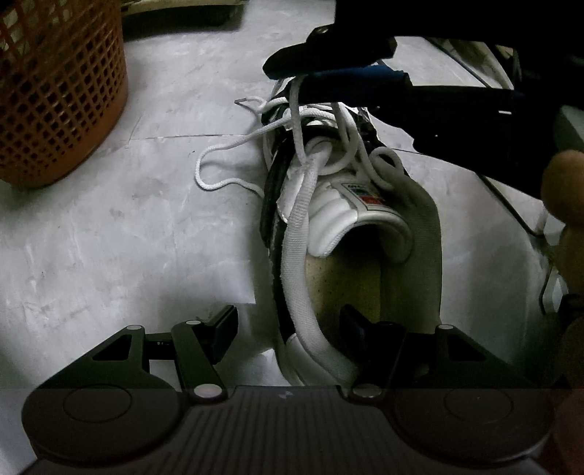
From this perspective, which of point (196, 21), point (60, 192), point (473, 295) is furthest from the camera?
point (196, 21)

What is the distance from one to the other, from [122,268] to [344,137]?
196 mm

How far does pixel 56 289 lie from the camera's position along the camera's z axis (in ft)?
0.579

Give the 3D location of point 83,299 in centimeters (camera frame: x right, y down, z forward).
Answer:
(-17.6, 4.6, 18.1)

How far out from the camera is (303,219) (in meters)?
0.119

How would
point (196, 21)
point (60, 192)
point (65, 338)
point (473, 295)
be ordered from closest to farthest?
point (65, 338) < point (60, 192) < point (473, 295) < point (196, 21)

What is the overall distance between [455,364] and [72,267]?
0.271m

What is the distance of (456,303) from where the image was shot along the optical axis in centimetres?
24.4

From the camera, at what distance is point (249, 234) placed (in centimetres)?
22.3

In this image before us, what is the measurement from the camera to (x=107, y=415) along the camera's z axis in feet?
0.140

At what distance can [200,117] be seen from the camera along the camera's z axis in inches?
9.59

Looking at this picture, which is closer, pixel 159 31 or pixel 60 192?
pixel 60 192

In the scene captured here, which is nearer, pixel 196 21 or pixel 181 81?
pixel 181 81

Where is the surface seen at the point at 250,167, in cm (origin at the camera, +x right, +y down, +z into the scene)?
(-3.4, -7.0, 23.8)

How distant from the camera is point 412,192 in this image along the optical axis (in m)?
0.136

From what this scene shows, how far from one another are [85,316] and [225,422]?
0.207 m

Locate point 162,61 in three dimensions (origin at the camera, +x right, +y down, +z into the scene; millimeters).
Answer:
(-159, -232, 257)

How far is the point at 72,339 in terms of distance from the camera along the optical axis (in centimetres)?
17.0

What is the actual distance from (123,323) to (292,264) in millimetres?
161

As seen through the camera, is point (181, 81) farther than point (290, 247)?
Yes

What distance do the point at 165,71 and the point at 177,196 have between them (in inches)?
6.99

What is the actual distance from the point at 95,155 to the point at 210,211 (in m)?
0.144

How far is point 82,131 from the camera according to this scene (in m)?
0.176
